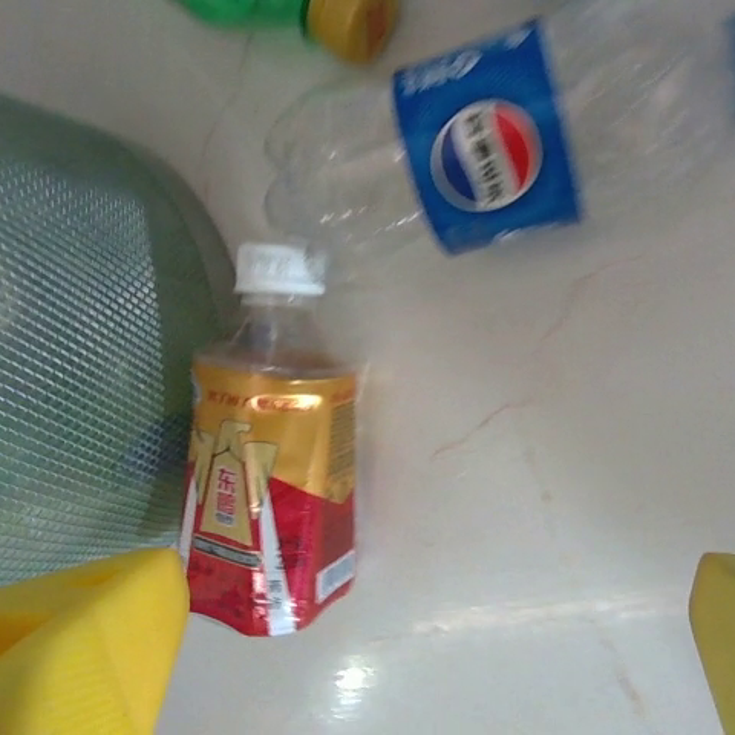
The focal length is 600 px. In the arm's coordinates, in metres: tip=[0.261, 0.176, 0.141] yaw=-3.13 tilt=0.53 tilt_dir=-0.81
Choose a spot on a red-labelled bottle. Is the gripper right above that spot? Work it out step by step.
Red-labelled bottle: at (270, 506)
Spot straight below the gripper: (572, 433)
Offset right in the image: about -0.089 m
Offset up in the image: about -0.021 m
Image right, in the arm's axes = (cos(yaw), sin(yaw)) = (cos(-3.13), sin(-3.13)) = (-1.000, -0.012)
Image up, in the arm's axes = (-sin(yaw), cos(yaw)) = (0.012, -1.000)
Move = offset right * image right + offset up * image up = -0.089 * (-1.000, -0.012) + (-0.021) * (0.012, -1.000) = (0.089, 0.022) m
Target = tip + move = (0.261, 0.176) + (0.089, 0.022) = (0.350, 0.198) m
Distance to move = sqrt(0.089^2 + 0.022^2) = 0.092 m
Lined up (within 0.02 m)? 0.092 >= 0.02, so no
